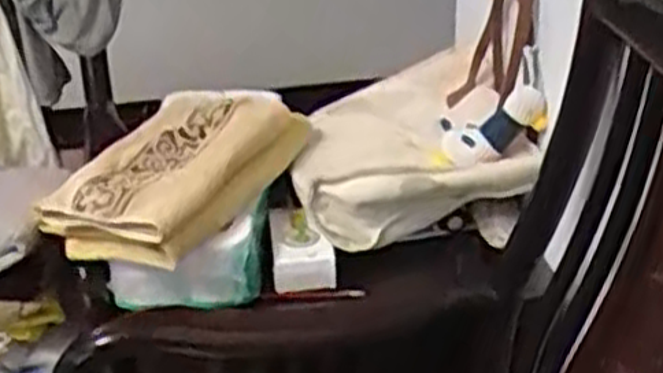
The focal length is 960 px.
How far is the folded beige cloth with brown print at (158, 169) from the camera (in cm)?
126.1
